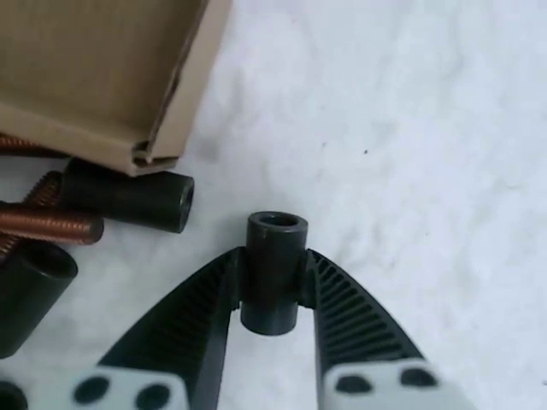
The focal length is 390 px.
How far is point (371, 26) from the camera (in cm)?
12.3
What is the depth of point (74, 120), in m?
0.10
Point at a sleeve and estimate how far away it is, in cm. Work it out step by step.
Position in the image: (277, 231)
Endpoints: (268, 335), (278, 212)
Size in pixels = √((278 − 268)² + (335 − 212)²) = 123 px
Real size ≈ 3.8 cm
Distance from the camera = focal length × real size / size in pixels = 390 × 3.8 / 123 = 12.0 cm
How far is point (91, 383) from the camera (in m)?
0.07
